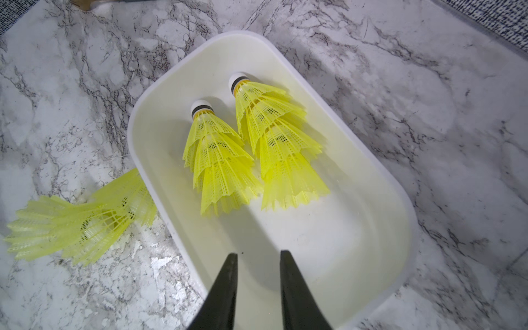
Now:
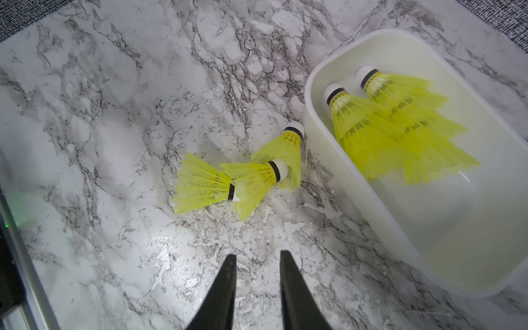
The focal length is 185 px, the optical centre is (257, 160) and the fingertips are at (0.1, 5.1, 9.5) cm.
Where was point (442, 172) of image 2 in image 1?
[287, 200]
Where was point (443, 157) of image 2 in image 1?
[289, 182]
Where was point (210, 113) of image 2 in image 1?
[92, 146]
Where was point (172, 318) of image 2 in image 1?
out of view
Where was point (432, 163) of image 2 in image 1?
[279, 189]
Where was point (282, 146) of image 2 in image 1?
[130, 181]
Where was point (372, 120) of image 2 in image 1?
[217, 143]
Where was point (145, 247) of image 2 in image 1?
[29, 286]
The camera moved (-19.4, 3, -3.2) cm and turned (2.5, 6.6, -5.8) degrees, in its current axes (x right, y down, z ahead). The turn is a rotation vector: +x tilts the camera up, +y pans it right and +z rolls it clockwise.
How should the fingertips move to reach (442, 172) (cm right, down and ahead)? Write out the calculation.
Match in image 1: (287, 200)
Lens distortion: small
With the camera's turn undone = (287, 200) rotated by (-2.5, -6.6, 5.8) degrees = (261, 210)
Parallax in x = 261 − 442 = -181 px
Pixels from centre = 261 − 257 = 4 px
Depth = (focal length × move right − pixels from centre × move ahead) ÷ parallax = (185 × (-19.4) − 4 × (-3.2)) ÷ (-181) = (-3589 − (-12.8)) ÷ (-181) = -3576.2 ÷ (-181) = 19.8 cm
Right of the camera = (x − centre x) × depth ÷ focal length = (442 − 257) × 19.8 ÷ 185 = 19.8 cm
Down from the camera = (y − centre y) × depth ÷ focal length = (172 − 160) × 19.8 ÷ 185 = 1.3 cm
Offset = (right, down, depth) − fingertips = (19.8, 1.3, 19.8) − (0.1, 5.1, 9.5) = (19.7, -3.8, 10.3) cm
Between the fingers? no
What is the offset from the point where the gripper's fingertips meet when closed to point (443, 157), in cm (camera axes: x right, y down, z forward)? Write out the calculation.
Match in image 1: (289, 182)
Lens distortion: small
With the camera's turn undone = (289, 182) rotated by (-2.5, -6.6, 5.8) degrees = (265, 192)
Parallax in x = 265 − 443 = -178 px
Pixels from centre = 265 − 257 = 8 px
Depth = (focal length × move right − pixels from centre × move ahead) ÷ parallax = (185 × (-19.4) − 8 × (-3.2)) ÷ (-178) = (-3589 − (-25.6)) ÷ (-178) = -3563.4 ÷ (-178) = 20.0 cm
Right of the camera = (x − centre x) × depth ÷ focal length = (443 − 257) × 20.0 ÷ 185 = 20.1 cm
Down from the camera = (y − centre y) × depth ÷ focal length = (157 − 160) × 20.0 ÷ 185 = -0.3 cm
Offset = (right, down, depth) − fingertips = (20.1, -0.3, 20.0) − (0.1, 5.1, 9.5) = (20.0, -5.4, 10.5) cm
Between the fingers? no
